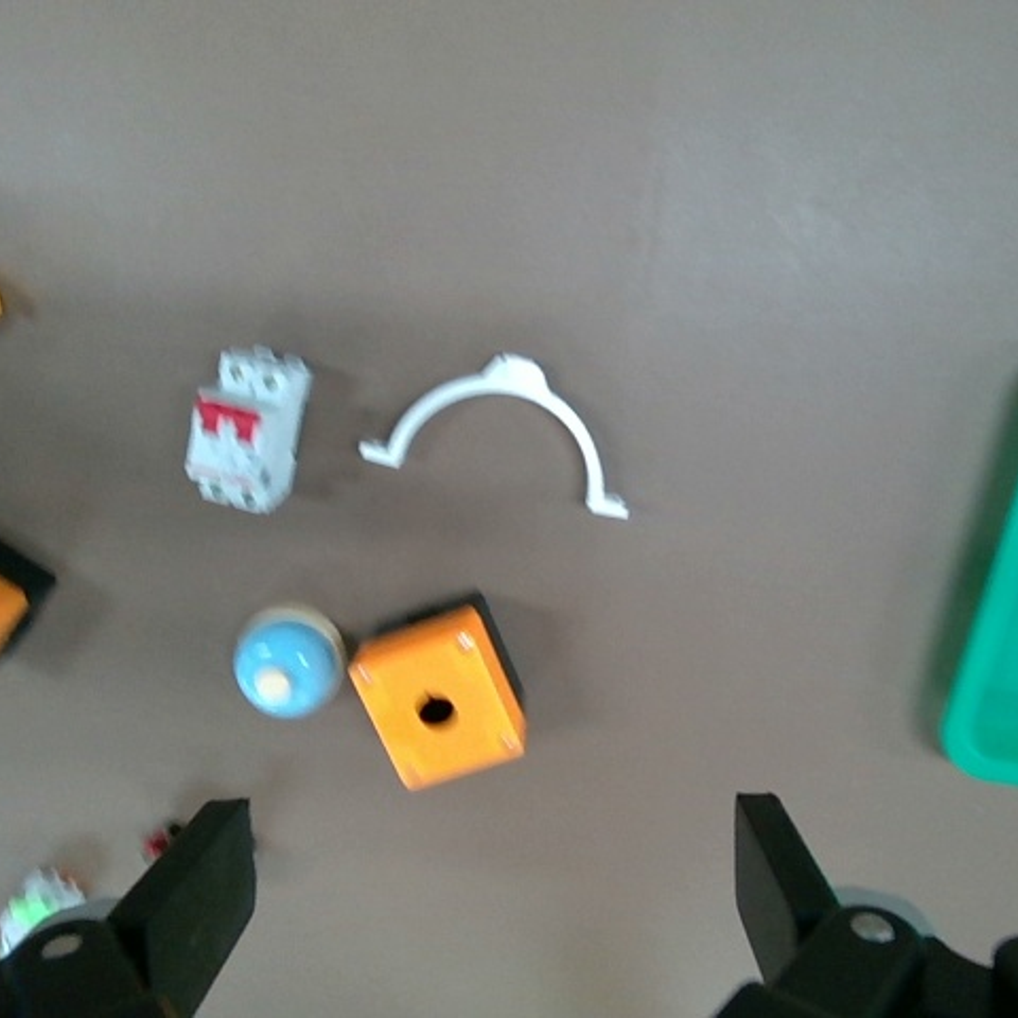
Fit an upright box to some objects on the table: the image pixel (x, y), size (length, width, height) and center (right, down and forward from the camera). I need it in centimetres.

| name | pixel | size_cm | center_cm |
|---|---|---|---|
| white circuit breaker | [247, 427] | [8.3, 4.3, 6.8] | [-13.5, -4.3, 44.6] |
| white plastic handle | [505, 376] | [14.8, 7.2, 1.9] | [-0.2, -4.9, 46.0] |
| blue round push button | [289, 662] | [6.1, 5.4, 4.4] | [-12.8, 8.7, 49.5] |

